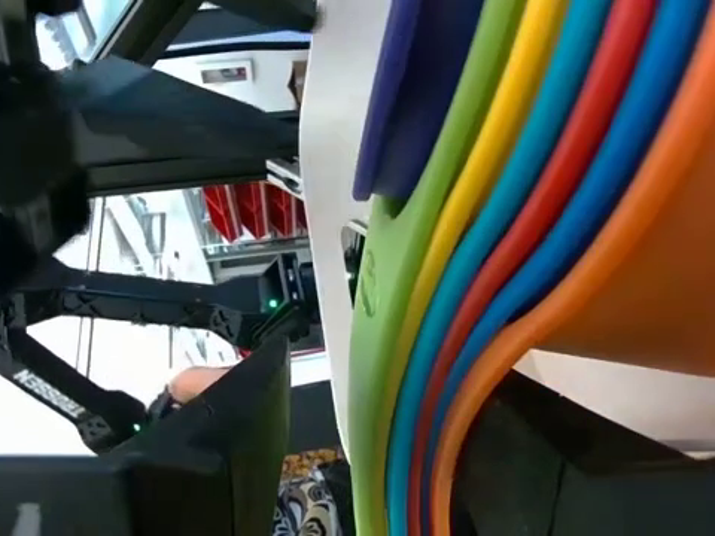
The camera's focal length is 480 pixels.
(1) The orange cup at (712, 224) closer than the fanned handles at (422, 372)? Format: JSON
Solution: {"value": true}
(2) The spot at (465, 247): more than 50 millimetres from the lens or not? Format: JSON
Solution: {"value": true}
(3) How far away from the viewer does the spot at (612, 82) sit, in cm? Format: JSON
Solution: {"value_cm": 6.0}
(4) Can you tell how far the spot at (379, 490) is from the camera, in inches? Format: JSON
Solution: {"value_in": 3.9}
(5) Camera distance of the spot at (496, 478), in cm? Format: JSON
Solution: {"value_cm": 8.0}
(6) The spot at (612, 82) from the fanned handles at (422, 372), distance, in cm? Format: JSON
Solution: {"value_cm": 5.3}
